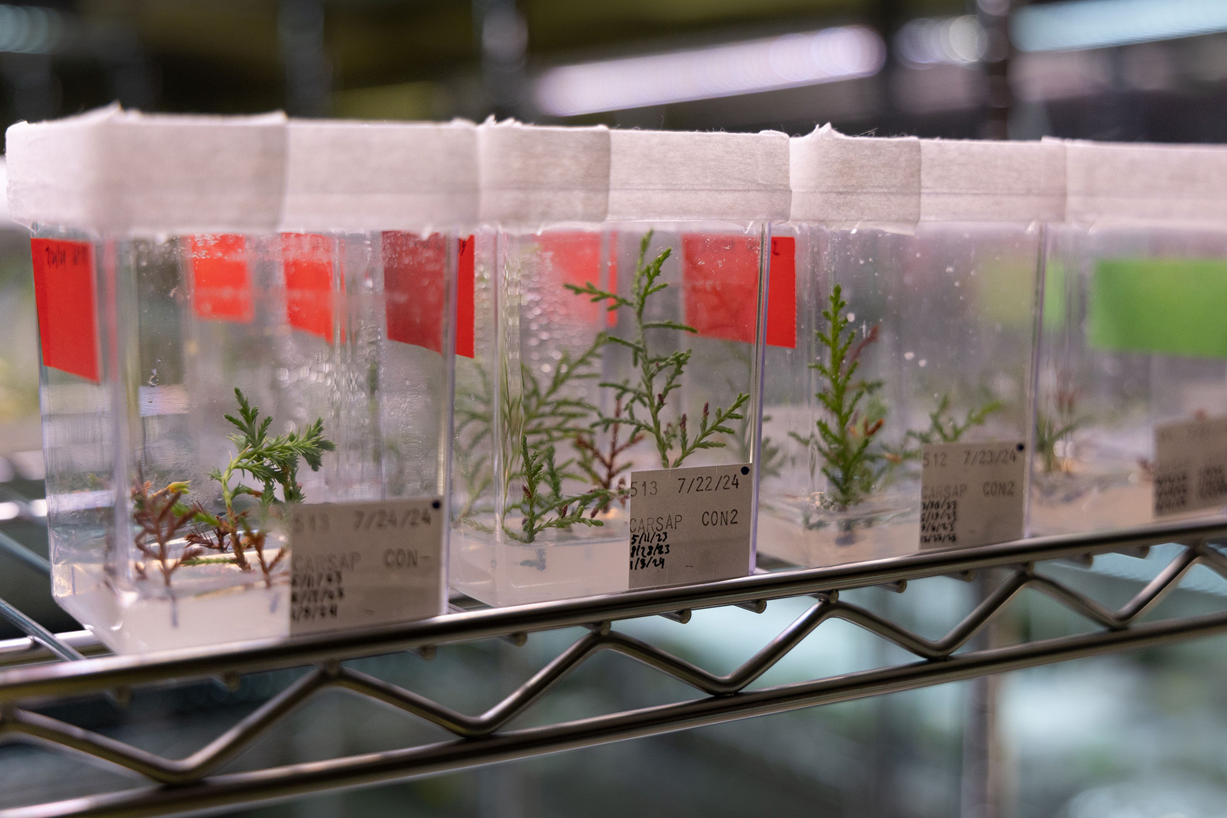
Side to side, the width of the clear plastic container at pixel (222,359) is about 0.08m.
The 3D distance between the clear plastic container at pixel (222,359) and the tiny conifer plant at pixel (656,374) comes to 0.09m.
